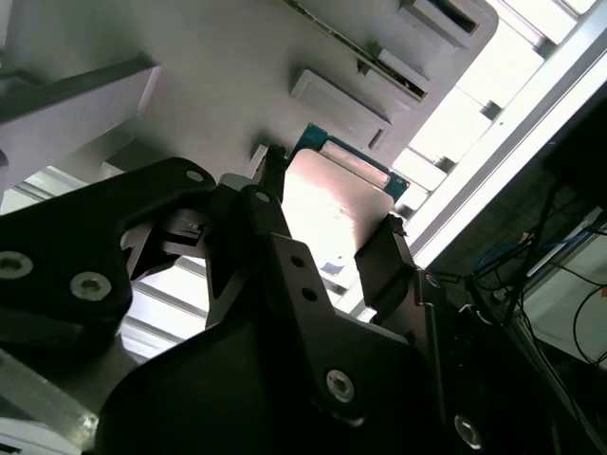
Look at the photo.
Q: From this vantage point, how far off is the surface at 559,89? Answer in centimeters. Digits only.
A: 21.1
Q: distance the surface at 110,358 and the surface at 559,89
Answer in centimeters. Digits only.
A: 25.2
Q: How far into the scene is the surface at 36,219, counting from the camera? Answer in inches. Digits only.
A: 2.8
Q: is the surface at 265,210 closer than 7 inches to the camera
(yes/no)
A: yes
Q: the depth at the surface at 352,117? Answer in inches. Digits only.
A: 8.0
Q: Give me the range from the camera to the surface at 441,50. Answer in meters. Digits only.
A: 0.196
